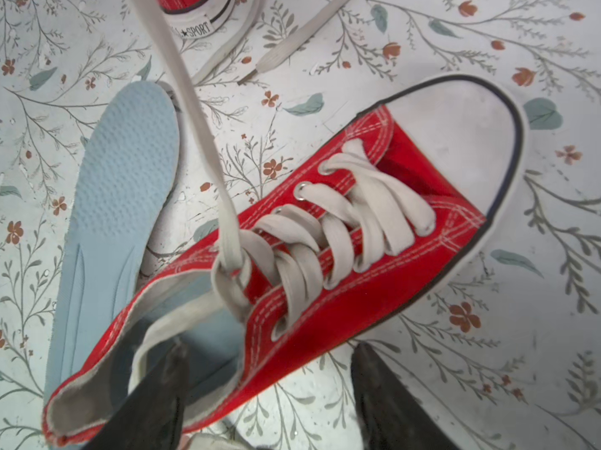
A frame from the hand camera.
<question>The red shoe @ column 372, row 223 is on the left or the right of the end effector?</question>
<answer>Right.</answer>
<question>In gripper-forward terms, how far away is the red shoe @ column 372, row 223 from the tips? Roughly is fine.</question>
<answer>5 cm.</answer>
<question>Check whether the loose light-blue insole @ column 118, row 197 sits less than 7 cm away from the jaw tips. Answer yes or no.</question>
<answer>No.</answer>
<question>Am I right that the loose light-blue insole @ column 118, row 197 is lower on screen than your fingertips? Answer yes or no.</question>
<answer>No.</answer>
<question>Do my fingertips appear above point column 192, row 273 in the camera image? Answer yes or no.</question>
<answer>No.</answer>
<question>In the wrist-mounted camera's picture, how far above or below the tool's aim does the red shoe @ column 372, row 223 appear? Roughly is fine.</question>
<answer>2 cm up.</answer>
